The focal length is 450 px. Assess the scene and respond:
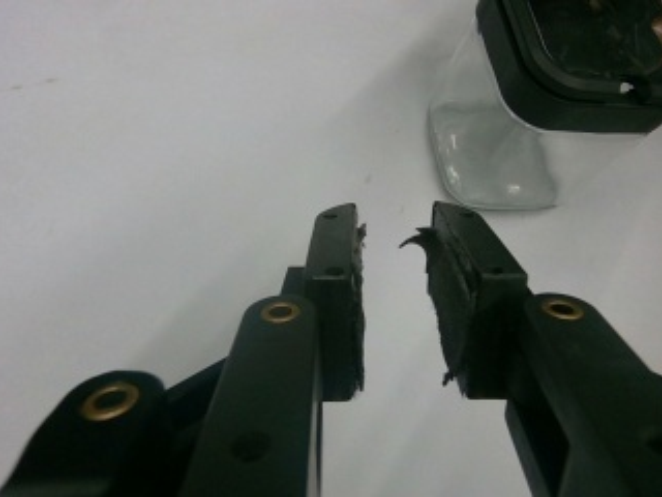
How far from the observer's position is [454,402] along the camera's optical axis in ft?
0.603

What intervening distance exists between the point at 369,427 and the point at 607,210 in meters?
0.179

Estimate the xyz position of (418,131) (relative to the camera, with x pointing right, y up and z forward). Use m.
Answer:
(0.048, 0.063, 0.241)

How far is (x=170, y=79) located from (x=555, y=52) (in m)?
0.177

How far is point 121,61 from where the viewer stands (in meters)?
0.229

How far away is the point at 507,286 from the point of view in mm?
78

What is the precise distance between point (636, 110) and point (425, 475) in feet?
0.513

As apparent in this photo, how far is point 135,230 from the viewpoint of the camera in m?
0.193

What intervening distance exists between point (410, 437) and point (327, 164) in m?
0.130

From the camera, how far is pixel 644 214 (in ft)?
0.798

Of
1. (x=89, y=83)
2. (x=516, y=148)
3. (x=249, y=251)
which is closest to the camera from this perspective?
(x=249, y=251)

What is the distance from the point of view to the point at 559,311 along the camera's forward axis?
0.244 ft

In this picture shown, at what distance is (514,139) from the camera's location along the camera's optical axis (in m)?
0.243

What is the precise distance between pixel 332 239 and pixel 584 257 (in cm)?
18.4

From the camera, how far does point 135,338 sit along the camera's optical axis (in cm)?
17.6

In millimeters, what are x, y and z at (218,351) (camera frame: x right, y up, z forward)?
(-44, -40, 178)

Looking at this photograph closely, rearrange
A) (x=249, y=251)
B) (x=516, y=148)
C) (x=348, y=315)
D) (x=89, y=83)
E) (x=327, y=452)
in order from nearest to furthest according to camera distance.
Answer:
(x=348, y=315), (x=327, y=452), (x=249, y=251), (x=89, y=83), (x=516, y=148)

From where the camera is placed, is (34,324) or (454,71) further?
(454,71)

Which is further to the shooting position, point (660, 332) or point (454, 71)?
point (454, 71)

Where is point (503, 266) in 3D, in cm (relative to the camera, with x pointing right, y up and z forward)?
(3.2, -0.3, 8.0)

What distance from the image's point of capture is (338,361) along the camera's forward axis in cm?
8.2

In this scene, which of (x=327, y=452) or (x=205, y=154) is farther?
(x=205, y=154)

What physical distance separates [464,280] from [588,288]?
0.168 metres
